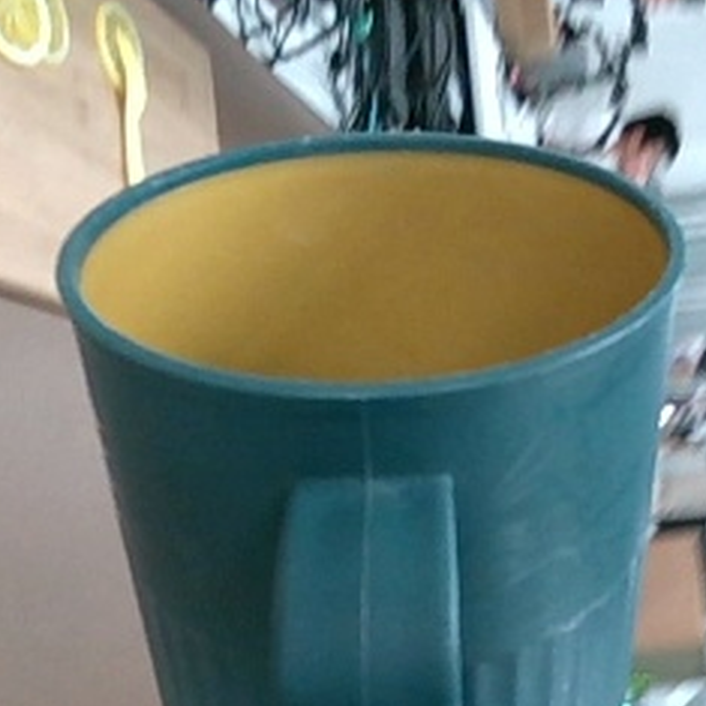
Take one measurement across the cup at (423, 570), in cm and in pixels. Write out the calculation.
Physical size ≈ 6.6 cm
Endpoints: (150, 638), (646, 516)
Apparent size = √((646 - 150)² + (638 - 516)²) = 511 px
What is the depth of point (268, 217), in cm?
17.7
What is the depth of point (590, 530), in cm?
13.7
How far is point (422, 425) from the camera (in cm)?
11.9
